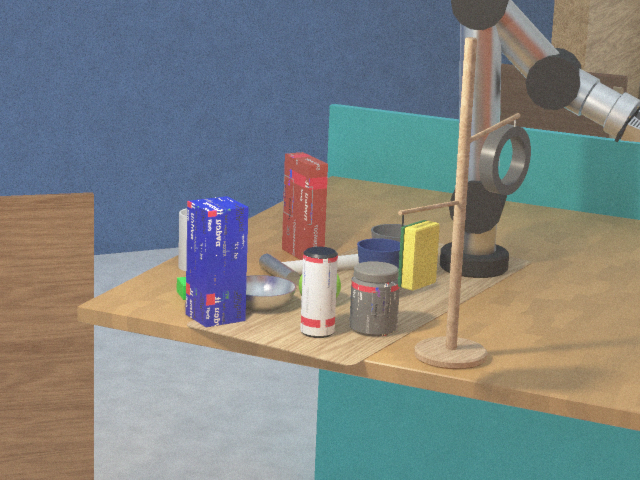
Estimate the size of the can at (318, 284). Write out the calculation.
Real size ≈ 13.9 cm
Endpoints: (317, 337), (320, 247)
Size in pixels = √((320 − 317)² + (337 − 247)²) = 90 px
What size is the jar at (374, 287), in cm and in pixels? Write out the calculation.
Real size ≈ 11.6 cm
Endpoints: (373, 336), (376, 262)
Size in pixels = √((376 − 373)² + (336 − 262)²) = 74 px
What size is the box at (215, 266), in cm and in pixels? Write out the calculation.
Real size ≈ 20.0 cm
Endpoints: (215, 325), (217, 197)
Size in pixels = √((217 − 215)² + (325 − 197)²) = 128 px
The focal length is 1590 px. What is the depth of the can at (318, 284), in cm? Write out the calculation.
Distance from the camera = focal length × real size / size in pixels = 1590 × 13.9 / 90 = 245.6 cm
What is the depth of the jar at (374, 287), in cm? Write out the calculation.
Distance from the camera = focal length × real size / size in pixels = 1590 × 11.6 / 74 = 249.2 cm
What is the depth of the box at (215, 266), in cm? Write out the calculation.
Distance from the camera = focal length × real size / size in pixels = 1590 × 20.0 / 128 = 248.4 cm
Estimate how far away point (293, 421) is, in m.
4.10
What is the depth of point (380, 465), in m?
3.59
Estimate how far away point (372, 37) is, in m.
5.66
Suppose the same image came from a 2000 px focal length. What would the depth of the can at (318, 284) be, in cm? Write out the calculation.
Distance from the camera = focal length × real size / size in pixels = 2000 × 13.9 / 90 = 308.9 cm
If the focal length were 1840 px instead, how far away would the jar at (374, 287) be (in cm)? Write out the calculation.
Distance from the camera = focal length × real size / size in pixels = 1840 × 11.6 / 74 = 288.4 cm
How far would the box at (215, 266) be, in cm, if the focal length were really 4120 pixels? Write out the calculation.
Distance from the camera = focal length × real size / size in pixels = 4120 × 20.0 / 128 = 643.8 cm
